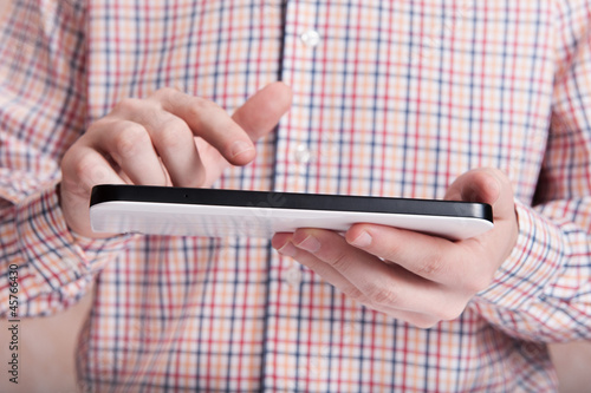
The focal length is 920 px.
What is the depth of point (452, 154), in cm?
66.3
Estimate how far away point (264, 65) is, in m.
0.68
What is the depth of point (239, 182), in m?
0.67
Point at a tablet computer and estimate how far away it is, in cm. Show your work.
Location: (271, 213)
Edge pixels: (90, 209), (491, 216)
Size in the image = √((491 - 90)² + (216 - 209)²) = 401 px
True size ≈ 19.6 cm
Depth = focal length × true size / size in the image = 920 × 19.6 / 401 = 45.0 cm
